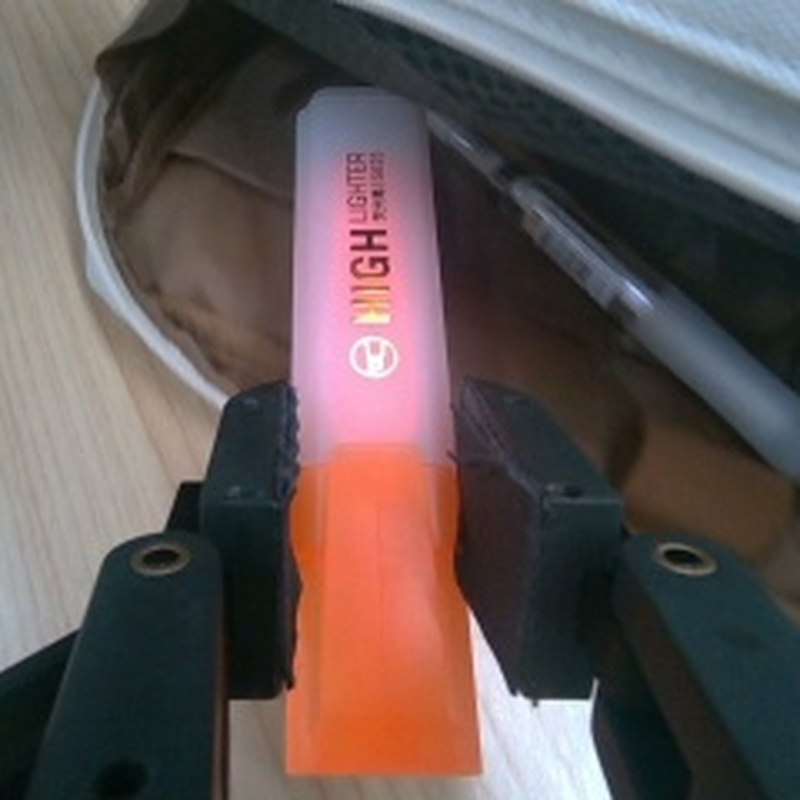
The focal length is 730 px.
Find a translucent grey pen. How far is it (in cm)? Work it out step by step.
Position in the image: (768, 411)
Opposite edges: (647, 349), (687, 305)
Apparent size = sqrt((687 - 647)^2 + (349 - 305)^2) = 59 px
True size ≈ 1.1 cm
Depth = focal length * true size / apparent size = 730 * 1.1 / 59 = 13.6 cm
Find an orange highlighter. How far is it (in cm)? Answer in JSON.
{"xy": [385, 691], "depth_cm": 7.3}
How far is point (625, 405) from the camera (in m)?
0.142
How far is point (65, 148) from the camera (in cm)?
18.5
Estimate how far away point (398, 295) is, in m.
0.097
